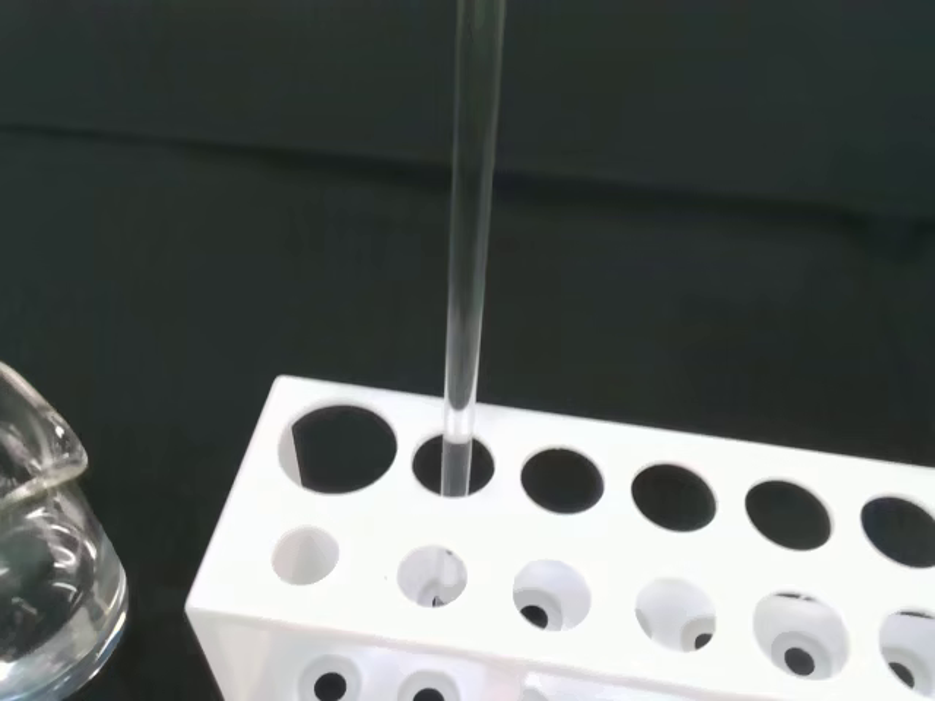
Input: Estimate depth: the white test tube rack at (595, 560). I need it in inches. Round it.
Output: Around 8 inches.
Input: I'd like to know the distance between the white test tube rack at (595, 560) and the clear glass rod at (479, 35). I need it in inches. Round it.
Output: Around 5 inches.
